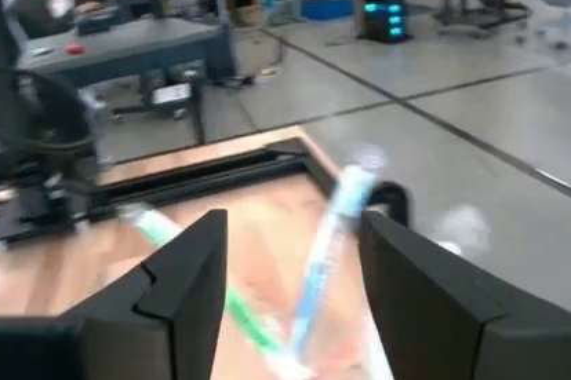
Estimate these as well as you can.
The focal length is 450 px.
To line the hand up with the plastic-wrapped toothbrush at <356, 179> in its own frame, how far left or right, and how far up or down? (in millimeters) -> Shift 55 millimeters to the right and 60 millimeters down.
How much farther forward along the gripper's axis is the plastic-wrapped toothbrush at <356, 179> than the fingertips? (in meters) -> I'd say 0.161 meters.
